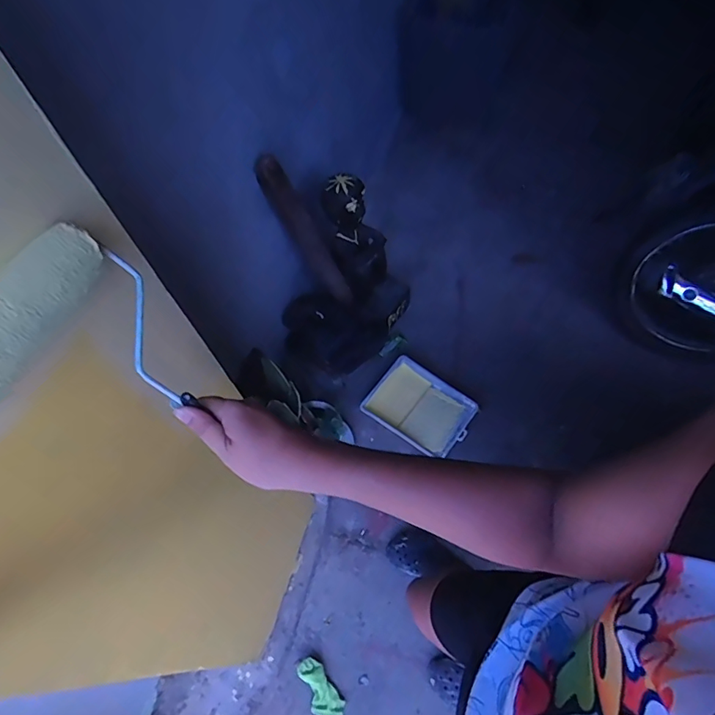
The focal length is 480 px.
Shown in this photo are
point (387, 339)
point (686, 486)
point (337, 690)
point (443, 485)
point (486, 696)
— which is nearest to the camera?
point (686, 486)

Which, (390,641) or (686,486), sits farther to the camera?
(390,641)

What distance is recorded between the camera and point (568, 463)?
4.630ft

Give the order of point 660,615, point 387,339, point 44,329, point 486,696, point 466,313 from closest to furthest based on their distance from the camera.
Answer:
point 660,615, point 44,329, point 486,696, point 387,339, point 466,313

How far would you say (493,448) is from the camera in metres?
1.500

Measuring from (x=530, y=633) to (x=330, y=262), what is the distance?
1.129m

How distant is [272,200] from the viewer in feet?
4.219

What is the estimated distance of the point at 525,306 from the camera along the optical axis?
1866mm

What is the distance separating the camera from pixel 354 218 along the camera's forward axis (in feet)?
4.655

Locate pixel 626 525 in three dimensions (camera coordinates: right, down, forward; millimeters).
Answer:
(194, 122, 350)

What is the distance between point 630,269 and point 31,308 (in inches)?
67.09

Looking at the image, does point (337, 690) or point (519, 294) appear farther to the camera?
point (519, 294)

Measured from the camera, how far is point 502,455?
1.481 metres

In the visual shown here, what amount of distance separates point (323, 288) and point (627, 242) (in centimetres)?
99.4

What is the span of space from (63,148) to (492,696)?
2.412ft

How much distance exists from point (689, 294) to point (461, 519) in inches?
46.21

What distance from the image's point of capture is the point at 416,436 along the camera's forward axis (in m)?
1.556

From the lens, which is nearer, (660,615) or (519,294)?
(660,615)

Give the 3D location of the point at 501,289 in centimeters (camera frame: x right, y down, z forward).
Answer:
(55.9, -26.5, 187.3)

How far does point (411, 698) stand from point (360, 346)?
40.25 inches

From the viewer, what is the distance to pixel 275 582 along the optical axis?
1.415 m

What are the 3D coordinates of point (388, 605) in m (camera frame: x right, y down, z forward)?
(0.091, 0.729, 1.422)

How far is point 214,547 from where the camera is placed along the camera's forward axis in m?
1.348
